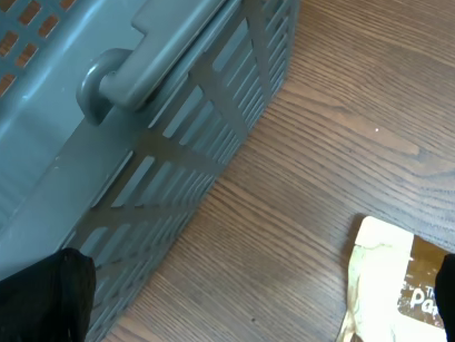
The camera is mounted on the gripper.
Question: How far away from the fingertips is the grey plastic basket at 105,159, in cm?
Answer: 6.2 centimetres

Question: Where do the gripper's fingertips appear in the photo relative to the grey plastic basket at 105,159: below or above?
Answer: below

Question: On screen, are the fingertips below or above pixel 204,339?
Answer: above

